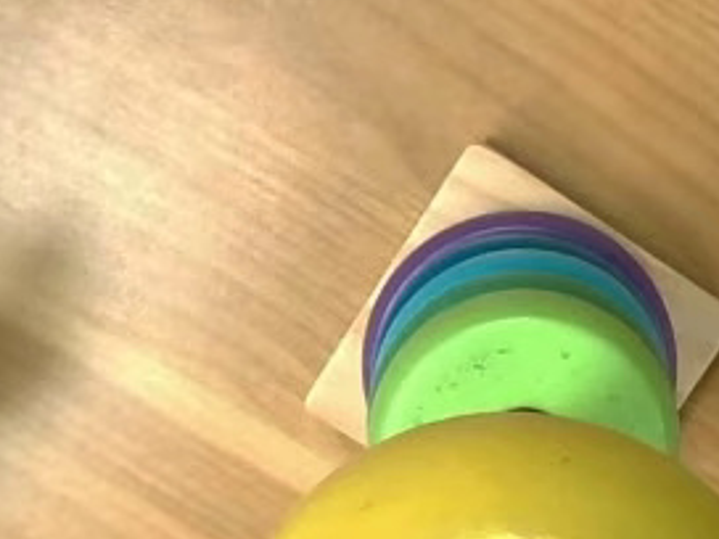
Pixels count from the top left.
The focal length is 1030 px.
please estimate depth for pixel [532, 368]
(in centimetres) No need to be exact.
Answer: 16
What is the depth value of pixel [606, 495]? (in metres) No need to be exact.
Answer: 0.08
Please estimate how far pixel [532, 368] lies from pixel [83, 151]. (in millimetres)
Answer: 174
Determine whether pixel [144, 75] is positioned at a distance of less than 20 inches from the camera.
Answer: Yes
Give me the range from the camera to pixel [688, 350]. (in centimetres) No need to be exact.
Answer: 26
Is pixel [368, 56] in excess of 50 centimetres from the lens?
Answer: No
